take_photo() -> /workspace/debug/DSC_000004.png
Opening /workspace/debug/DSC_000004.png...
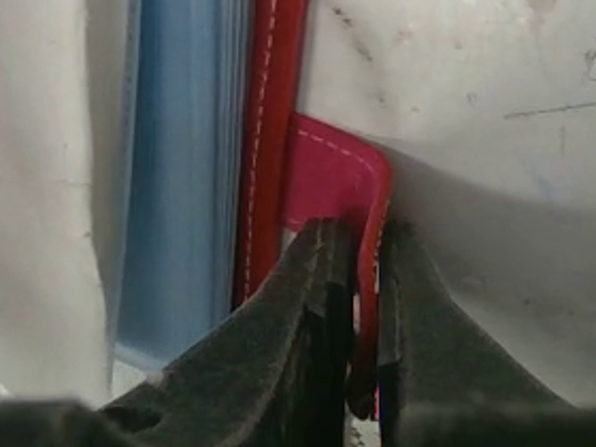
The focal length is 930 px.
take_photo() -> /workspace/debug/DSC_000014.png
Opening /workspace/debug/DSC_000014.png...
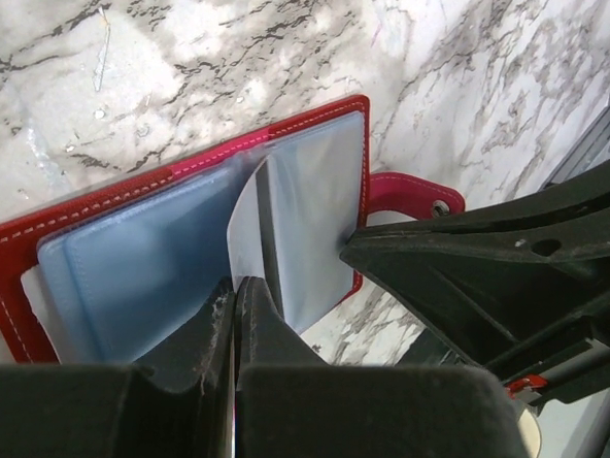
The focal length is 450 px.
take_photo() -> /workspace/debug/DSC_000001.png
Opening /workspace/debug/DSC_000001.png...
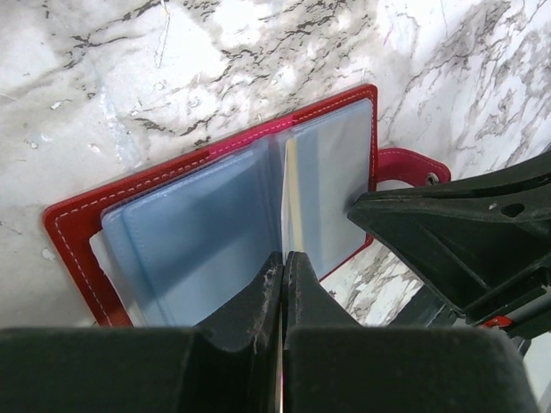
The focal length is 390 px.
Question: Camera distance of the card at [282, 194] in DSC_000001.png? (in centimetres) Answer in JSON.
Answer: {"value_cm": 17.4}

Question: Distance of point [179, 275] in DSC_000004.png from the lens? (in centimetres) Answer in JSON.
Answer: {"value_cm": 16.0}

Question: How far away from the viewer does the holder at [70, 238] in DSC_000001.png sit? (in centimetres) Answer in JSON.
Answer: {"value_cm": 12.8}

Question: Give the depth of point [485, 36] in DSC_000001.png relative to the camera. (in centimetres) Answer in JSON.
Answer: {"value_cm": 26.3}

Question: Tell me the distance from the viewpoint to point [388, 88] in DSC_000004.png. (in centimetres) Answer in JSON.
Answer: {"value_cm": 14.1}

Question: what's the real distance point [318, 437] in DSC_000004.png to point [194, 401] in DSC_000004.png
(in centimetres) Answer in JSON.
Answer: {"value_cm": 1.7}

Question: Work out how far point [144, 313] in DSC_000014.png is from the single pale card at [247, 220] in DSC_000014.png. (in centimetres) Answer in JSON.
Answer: {"value_cm": 4.9}

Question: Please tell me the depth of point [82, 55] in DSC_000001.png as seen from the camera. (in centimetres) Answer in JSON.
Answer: {"value_cm": 11.5}

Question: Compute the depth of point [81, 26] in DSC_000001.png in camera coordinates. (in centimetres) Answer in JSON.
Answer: {"value_cm": 11.2}

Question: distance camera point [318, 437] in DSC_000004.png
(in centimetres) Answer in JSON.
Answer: {"value_cm": 9.2}

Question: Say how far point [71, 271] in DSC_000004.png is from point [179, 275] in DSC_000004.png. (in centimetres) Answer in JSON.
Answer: {"value_cm": 1.7}

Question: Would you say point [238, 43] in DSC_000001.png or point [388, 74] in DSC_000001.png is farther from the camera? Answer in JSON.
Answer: {"value": "point [388, 74] in DSC_000001.png"}

